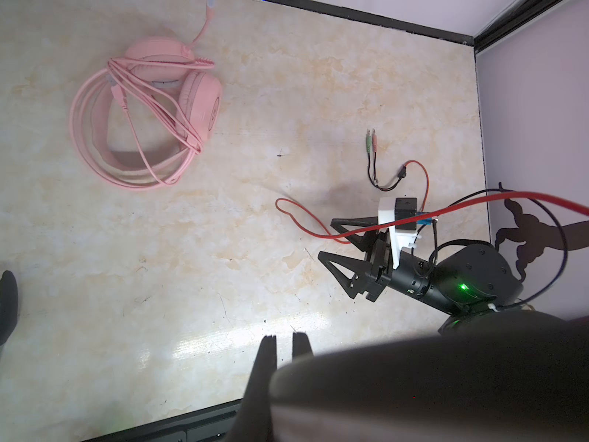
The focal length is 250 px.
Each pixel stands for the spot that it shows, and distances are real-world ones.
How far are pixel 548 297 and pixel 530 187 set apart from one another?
252mm

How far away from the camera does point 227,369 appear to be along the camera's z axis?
0.440 meters

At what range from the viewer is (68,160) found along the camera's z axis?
357 millimetres

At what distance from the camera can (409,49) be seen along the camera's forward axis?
1.976 ft

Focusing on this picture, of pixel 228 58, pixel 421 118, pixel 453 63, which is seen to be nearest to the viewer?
pixel 228 58

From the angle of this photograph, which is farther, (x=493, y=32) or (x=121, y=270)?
(x=493, y=32)

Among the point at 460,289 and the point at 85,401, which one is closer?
the point at 460,289

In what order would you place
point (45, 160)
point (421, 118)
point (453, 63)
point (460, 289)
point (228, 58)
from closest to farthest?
point (460, 289) < point (45, 160) < point (228, 58) < point (421, 118) < point (453, 63)

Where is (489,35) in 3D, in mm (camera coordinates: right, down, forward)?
(533, -475, 689)

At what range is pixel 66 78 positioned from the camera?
1.169ft

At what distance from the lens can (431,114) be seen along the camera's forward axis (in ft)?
2.042

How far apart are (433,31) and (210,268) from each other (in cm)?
77.2

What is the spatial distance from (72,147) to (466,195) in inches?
33.04

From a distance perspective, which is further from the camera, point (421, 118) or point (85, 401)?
point (421, 118)

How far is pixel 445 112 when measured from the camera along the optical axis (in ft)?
2.096

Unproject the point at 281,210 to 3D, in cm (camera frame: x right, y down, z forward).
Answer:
(-2.6, -2.0, 48.0)

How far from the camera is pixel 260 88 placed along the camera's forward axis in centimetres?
46.8

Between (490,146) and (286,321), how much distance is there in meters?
0.728

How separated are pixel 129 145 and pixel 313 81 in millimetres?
367

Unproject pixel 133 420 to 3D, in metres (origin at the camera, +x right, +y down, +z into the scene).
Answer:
(-0.255, 0.293, 0.388)

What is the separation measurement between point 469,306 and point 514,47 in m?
0.703

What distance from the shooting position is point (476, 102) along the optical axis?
678mm

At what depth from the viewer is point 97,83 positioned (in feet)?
1.176
